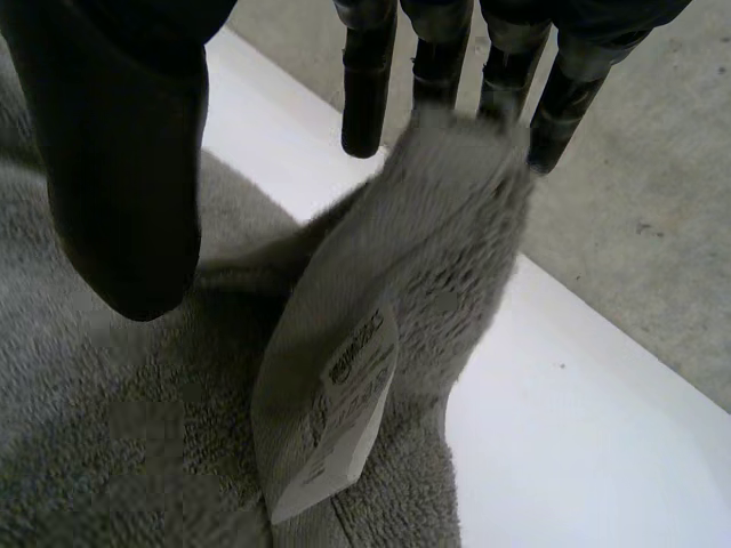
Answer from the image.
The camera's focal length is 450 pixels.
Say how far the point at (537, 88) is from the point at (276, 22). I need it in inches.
around 14.4 inches
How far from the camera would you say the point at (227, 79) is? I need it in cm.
around 49.1 centimetres
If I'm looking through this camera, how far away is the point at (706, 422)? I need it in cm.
around 43.6 centimetres
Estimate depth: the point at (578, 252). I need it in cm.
around 53.4 centimetres
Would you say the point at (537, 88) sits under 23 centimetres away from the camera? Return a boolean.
false
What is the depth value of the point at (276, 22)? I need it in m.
around 0.625 metres
